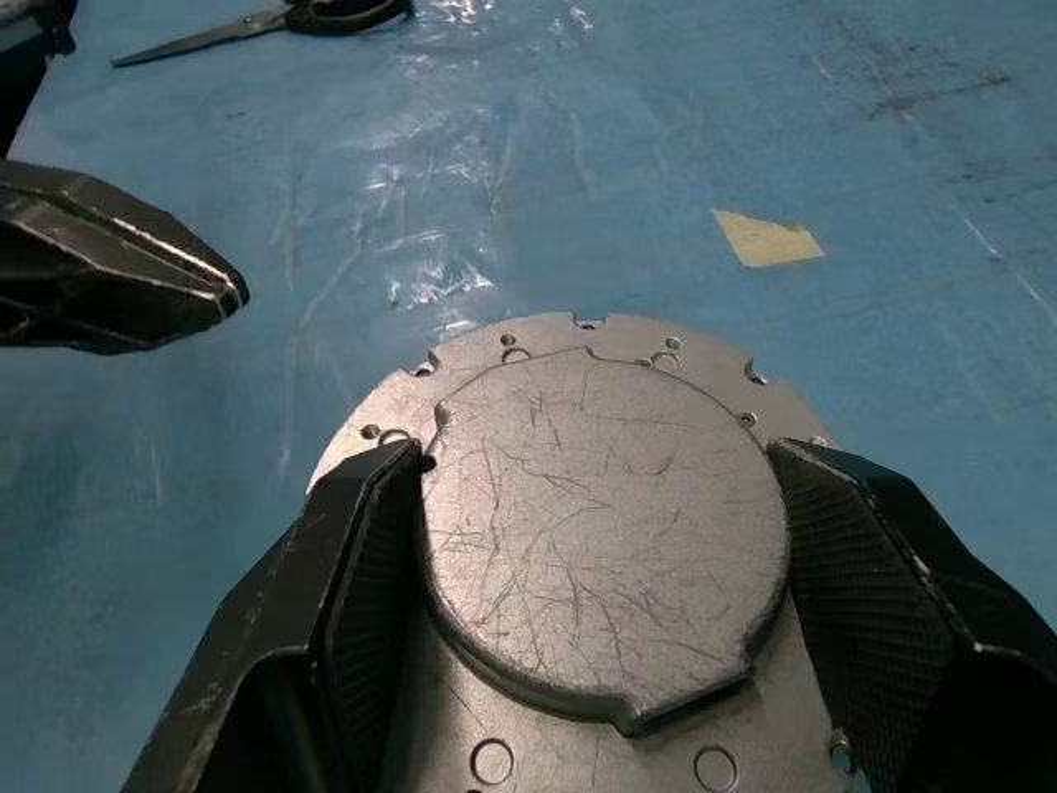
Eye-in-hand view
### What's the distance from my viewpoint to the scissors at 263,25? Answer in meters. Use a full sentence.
In this image, the depth of the scissors at 263,25 is roughly 0.31 m.

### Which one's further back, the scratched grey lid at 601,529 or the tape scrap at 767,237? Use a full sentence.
For the scratched grey lid at 601,529 versus the tape scrap at 767,237, the deeper object is the tape scrap.

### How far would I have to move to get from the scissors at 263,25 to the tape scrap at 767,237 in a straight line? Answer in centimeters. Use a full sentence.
A straight line from the scissors at 263,25 to the tape scrap at 767,237 would be 27 cm long.

